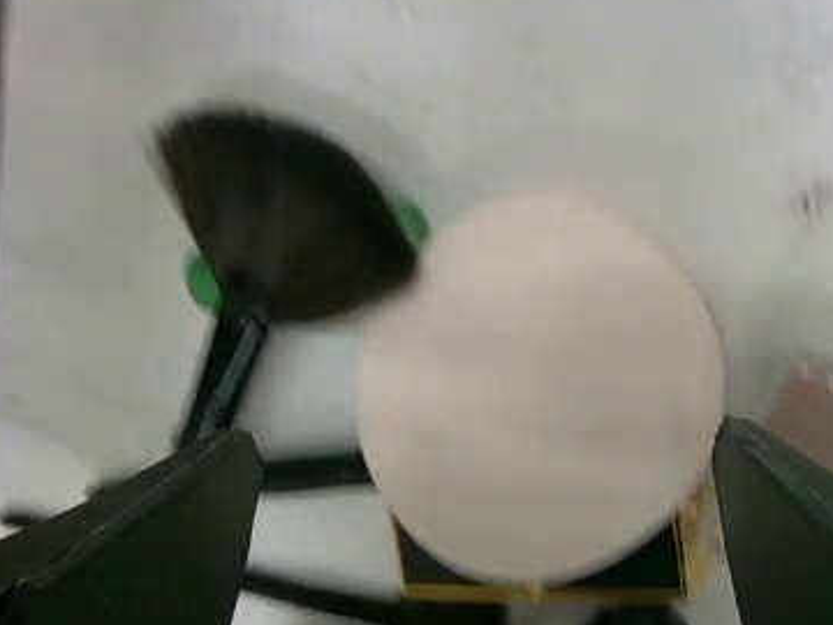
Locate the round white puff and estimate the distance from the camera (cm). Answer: column 540, row 387, 19.9 cm
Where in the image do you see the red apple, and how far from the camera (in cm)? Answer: Not in the image.
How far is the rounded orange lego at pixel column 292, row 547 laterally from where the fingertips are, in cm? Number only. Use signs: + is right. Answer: No rounded orange lego in view.
